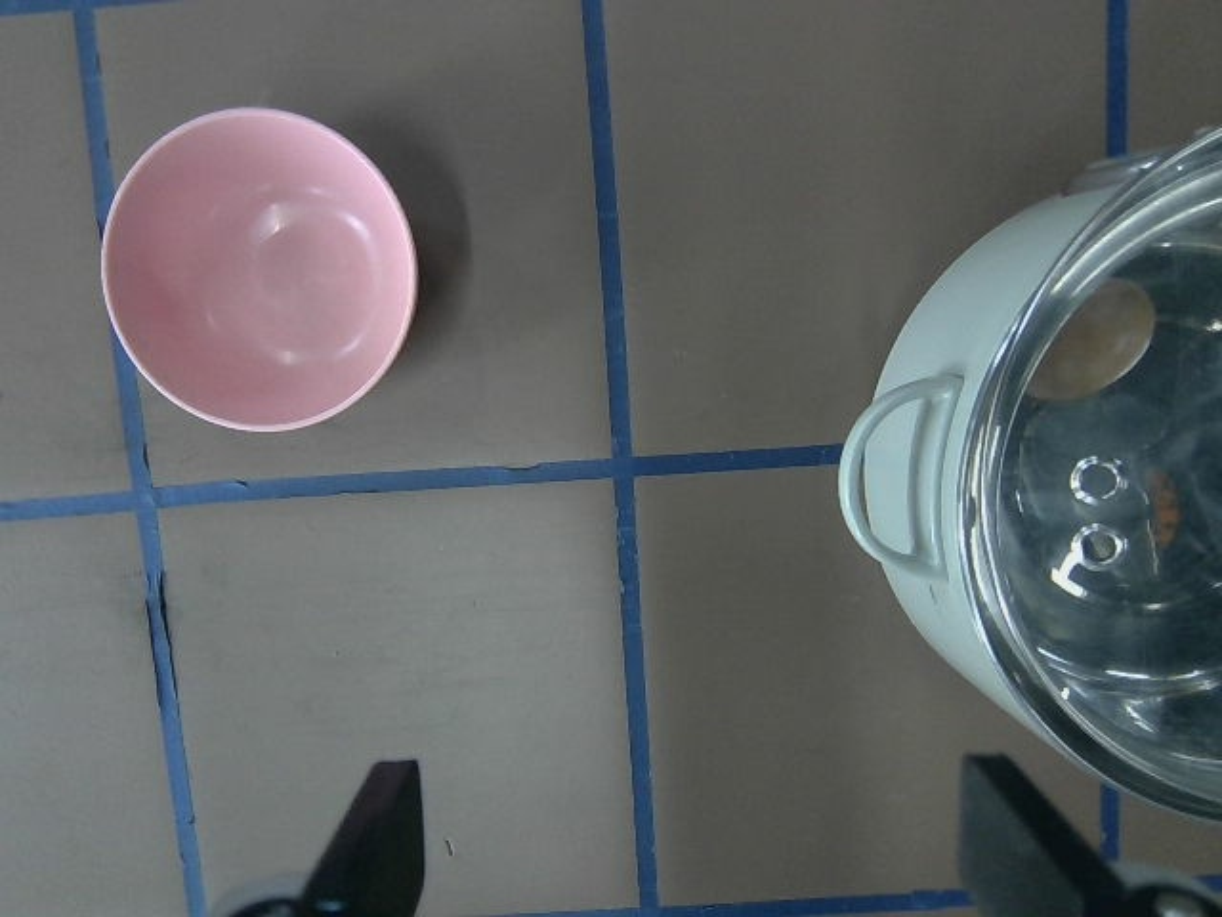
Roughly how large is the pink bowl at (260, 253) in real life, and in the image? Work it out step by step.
Real span ~ 13.3 cm
Edge pixels: (258, 109), (258, 430)
Span in the image = 430 - 109 = 321 px
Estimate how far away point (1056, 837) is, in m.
0.12
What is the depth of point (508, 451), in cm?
43.4
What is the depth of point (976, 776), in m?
0.14
